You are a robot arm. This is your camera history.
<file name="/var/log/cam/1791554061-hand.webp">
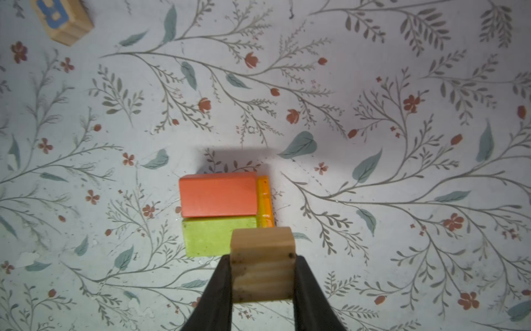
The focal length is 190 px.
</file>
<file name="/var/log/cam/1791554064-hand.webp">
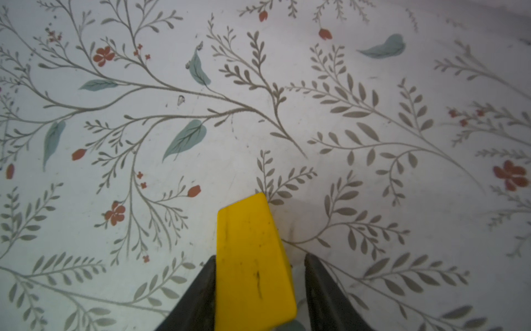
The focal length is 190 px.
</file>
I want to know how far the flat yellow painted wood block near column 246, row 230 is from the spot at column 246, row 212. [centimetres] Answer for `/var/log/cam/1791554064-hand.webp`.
about 1 centimetre
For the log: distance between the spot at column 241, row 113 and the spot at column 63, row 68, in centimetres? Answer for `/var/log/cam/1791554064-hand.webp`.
about 14 centimetres
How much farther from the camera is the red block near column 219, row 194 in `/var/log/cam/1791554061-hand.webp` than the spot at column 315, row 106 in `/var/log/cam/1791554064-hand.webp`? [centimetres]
3 centimetres
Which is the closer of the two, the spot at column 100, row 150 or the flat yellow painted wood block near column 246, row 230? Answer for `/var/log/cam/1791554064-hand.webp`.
the flat yellow painted wood block near column 246, row 230
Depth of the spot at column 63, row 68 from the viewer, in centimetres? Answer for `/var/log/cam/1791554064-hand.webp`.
about 14 centimetres
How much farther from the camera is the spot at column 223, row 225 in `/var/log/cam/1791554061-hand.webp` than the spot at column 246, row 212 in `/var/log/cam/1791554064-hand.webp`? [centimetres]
5 centimetres
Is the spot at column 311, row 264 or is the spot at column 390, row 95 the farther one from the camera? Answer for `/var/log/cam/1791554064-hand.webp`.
the spot at column 390, row 95
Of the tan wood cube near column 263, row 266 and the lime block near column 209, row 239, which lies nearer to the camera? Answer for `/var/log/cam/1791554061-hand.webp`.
the tan wood cube
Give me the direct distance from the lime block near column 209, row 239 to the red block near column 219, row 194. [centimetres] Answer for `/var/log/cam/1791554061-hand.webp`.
about 4 centimetres
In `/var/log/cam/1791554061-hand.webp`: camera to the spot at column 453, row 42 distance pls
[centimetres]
about 14 centimetres
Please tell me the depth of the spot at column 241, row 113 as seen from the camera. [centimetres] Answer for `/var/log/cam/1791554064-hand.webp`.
about 12 centimetres
